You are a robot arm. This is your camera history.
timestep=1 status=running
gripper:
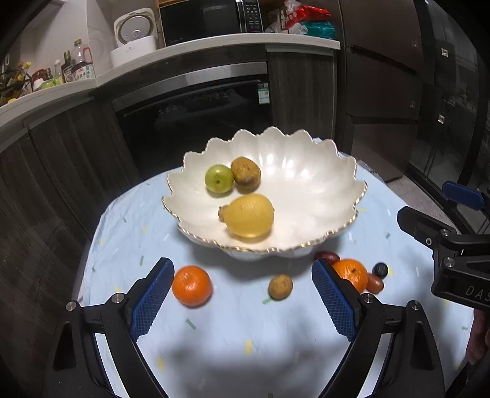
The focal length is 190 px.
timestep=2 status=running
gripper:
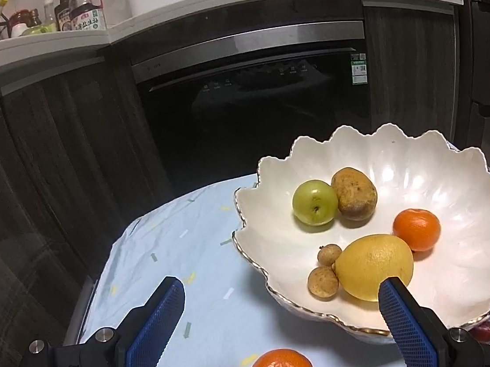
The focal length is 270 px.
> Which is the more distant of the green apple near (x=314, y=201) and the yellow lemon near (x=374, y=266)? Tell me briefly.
The green apple, by depth.
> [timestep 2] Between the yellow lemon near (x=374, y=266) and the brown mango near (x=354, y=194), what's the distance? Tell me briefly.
I get 11.1 cm.
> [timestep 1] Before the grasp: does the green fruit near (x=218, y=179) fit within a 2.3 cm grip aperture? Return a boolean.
false
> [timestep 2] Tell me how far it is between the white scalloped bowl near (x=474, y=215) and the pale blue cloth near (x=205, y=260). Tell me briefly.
They're about 30.2 cm apart.
